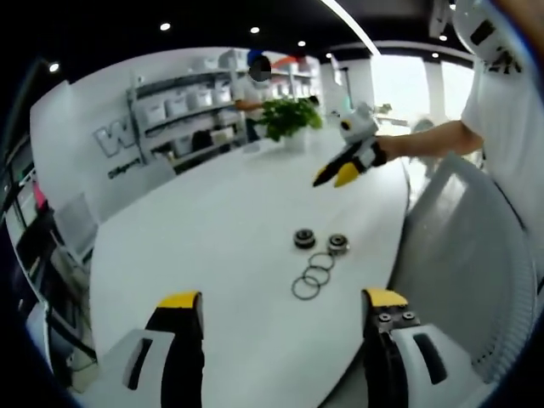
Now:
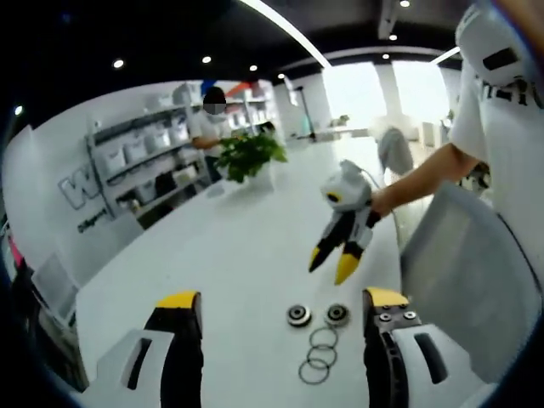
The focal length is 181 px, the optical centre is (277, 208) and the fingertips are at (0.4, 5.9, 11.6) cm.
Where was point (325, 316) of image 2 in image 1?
[327, 242]
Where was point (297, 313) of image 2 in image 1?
[304, 234]
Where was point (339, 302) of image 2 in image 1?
[341, 233]
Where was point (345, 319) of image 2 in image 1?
[344, 247]
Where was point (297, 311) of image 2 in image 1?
[304, 233]
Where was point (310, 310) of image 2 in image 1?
[315, 236]
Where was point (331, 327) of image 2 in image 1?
[331, 253]
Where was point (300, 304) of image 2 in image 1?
[308, 228]
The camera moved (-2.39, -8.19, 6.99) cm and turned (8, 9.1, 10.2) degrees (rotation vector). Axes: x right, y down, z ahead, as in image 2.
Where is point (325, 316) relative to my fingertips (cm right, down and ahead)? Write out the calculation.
Same point in image 1: (327, 242)
Lens distortion: too large to triangulate
Depth ≈ 24.3 cm
Right of the camera ≈ 7.7 cm
Down from the camera ≈ 17.1 cm
Offset = (right, down, depth) − fingertips = (7.7, 17.1, 24.3) − (0.4, 5.9, 11.6) = (7.3, 11.2, 12.7) cm
Is that point where the fingertips would close? no
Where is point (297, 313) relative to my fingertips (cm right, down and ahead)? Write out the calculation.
Same point in image 1: (304, 234)
Lens distortion: too large to triangulate
Depth ≈ 26.4 cm
Right of the camera ≈ 3.3 cm
Down from the camera ≈ 17.4 cm
Offset = (right, down, depth) − fingertips = (3.3, 17.4, 26.4) − (0.4, 5.9, 11.6) = (2.9, 11.5, 14.8) cm
Is that point where the fingertips would close? no
